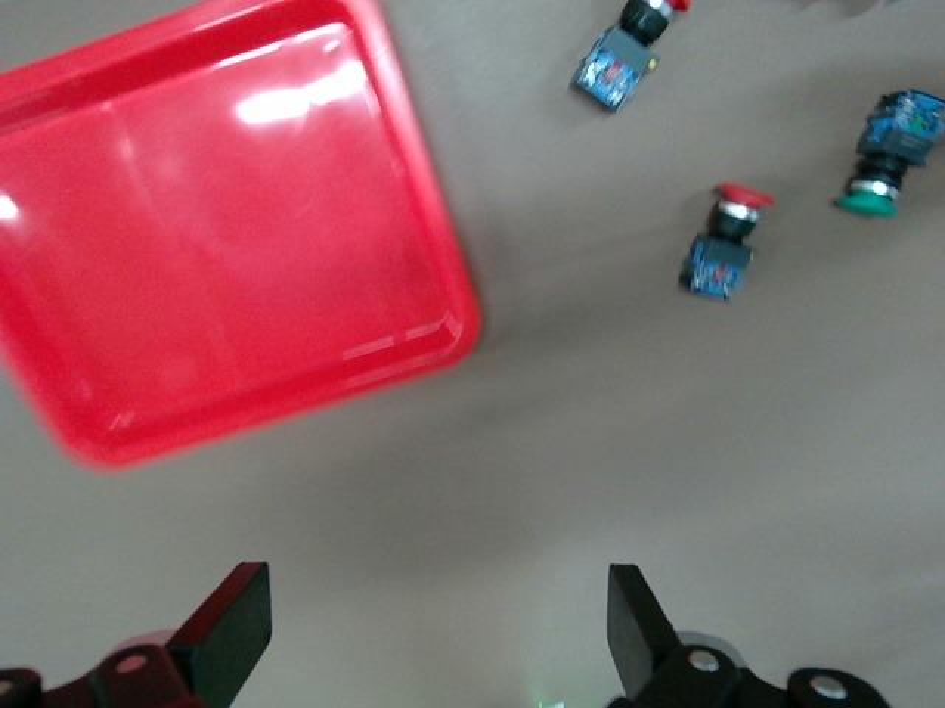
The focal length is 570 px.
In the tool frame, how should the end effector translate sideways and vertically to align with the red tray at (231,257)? left by 16.8 cm, up by 11.5 cm
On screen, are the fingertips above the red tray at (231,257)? no
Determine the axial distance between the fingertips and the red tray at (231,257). 25.8 cm
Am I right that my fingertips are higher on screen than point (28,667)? yes
